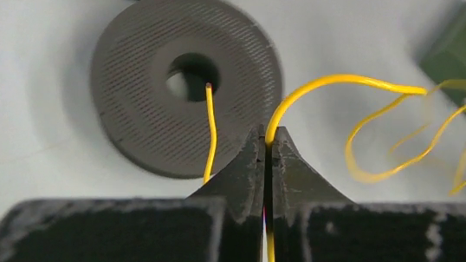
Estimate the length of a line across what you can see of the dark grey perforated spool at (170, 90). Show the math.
Physical size ≈ 19.7 cm
Edges: (117, 148), (244, 13)
Apparent size = √((244 - 117)² + (148 - 13)²) = 185 px
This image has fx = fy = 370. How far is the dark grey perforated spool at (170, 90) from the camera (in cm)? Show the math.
Depth = focal length · physical size / apparent size = 370 · 19.7 / 185 = 39.4 cm
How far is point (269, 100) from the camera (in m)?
0.409
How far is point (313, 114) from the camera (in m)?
0.497
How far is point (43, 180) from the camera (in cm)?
37.0
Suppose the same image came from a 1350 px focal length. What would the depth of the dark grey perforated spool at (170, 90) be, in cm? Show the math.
Depth = focal length · physical size / apparent size = 1350 · 19.7 / 185 = 143.8 cm
